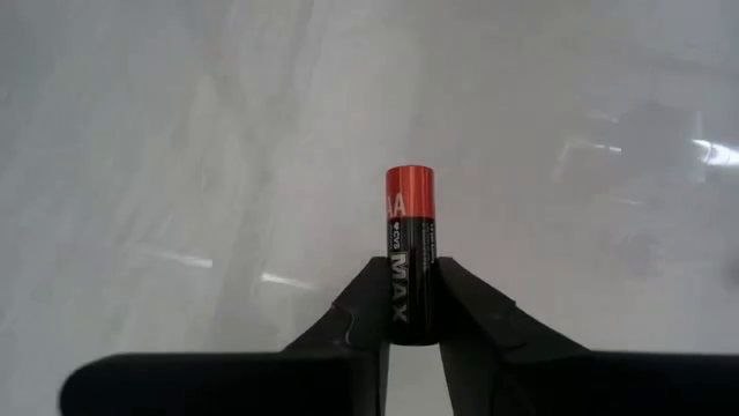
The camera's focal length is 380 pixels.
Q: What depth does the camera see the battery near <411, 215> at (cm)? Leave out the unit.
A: 9.6
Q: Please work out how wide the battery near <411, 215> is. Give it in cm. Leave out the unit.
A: 1.2
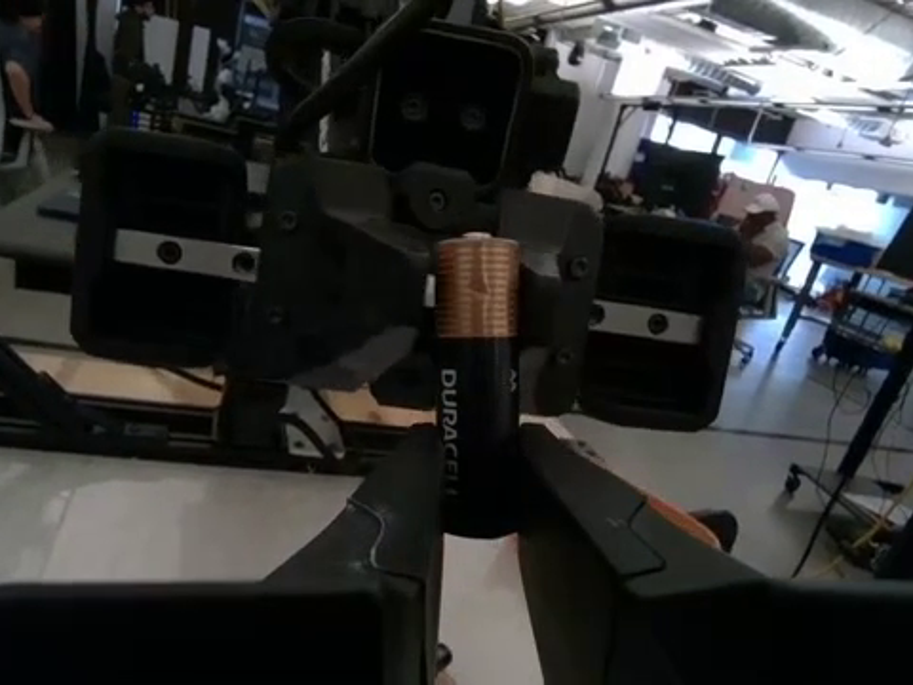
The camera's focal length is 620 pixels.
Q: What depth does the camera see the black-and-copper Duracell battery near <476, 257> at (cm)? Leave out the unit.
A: 9.6
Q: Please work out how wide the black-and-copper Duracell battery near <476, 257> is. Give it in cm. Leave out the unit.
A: 1.2
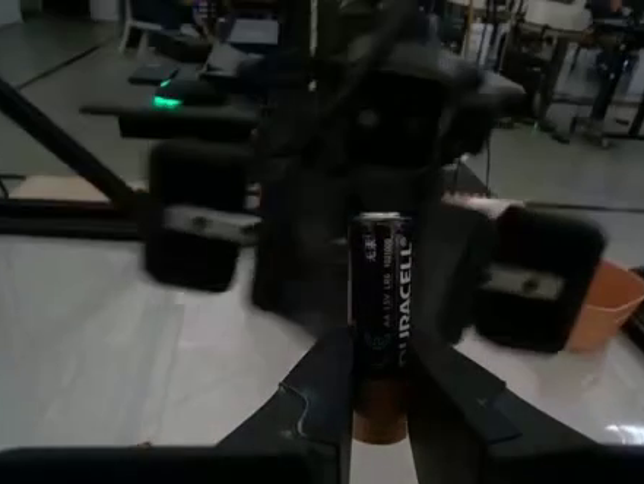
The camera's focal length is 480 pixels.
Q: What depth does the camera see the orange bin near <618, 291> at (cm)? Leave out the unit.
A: 49.2
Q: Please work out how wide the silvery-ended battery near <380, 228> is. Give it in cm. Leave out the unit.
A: 1.2
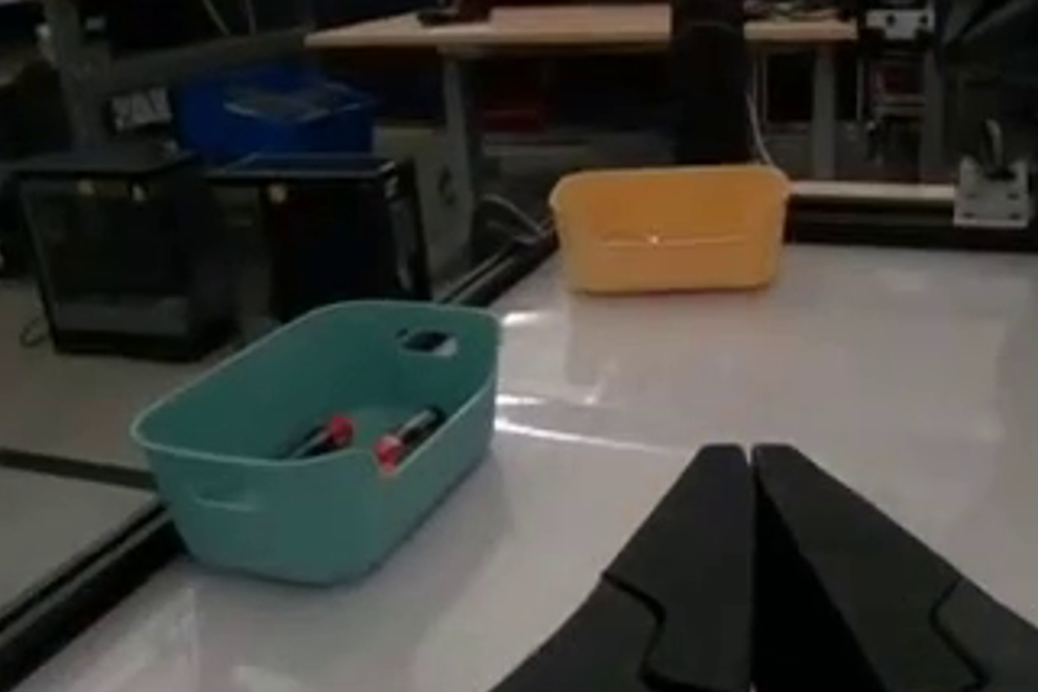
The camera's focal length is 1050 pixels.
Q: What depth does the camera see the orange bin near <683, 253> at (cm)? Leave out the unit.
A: 68.2
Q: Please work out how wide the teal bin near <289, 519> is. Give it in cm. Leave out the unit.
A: 15.7
